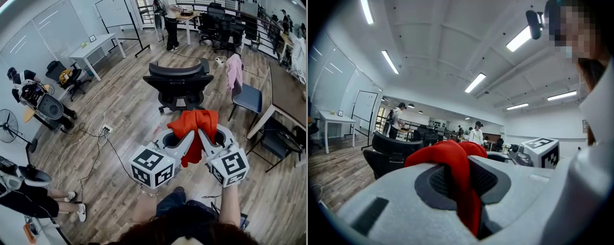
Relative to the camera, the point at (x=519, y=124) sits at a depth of 430 cm.
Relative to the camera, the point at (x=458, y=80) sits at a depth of 363 cm.
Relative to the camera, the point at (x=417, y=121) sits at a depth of 567 cm.
